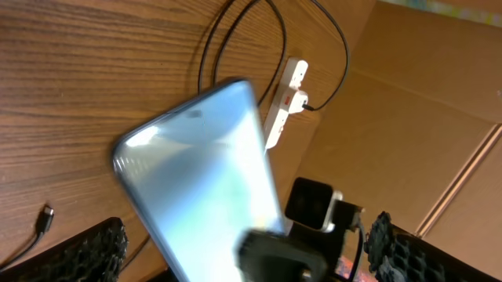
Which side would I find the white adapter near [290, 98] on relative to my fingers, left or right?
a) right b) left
a
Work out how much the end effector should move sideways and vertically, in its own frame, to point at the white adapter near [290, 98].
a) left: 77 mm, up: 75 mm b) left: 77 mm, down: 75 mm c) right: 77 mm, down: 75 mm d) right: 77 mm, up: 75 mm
c
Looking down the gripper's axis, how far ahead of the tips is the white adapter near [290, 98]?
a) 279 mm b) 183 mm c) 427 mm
c
